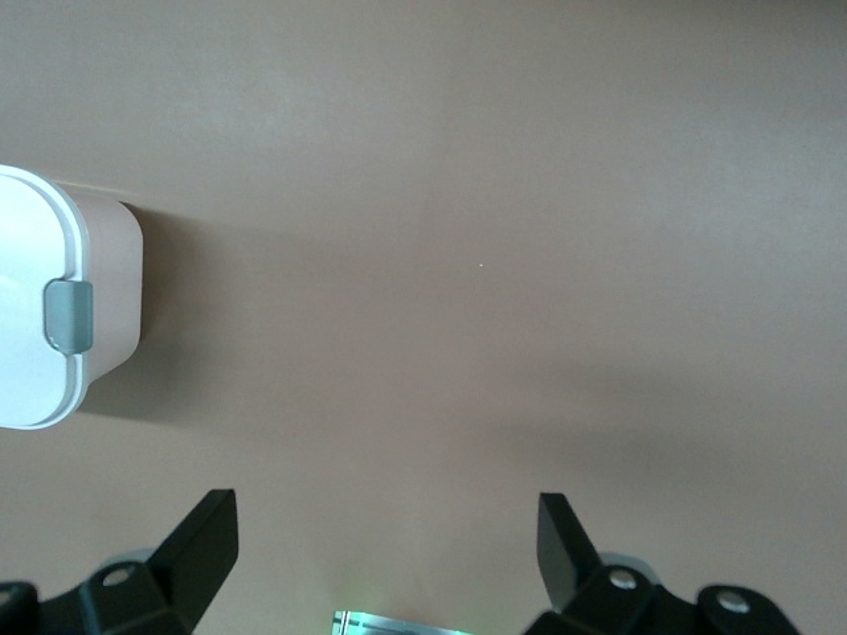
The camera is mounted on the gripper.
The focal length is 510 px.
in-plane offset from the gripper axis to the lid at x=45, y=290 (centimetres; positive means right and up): (-30, 5)
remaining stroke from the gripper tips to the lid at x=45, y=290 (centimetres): 26
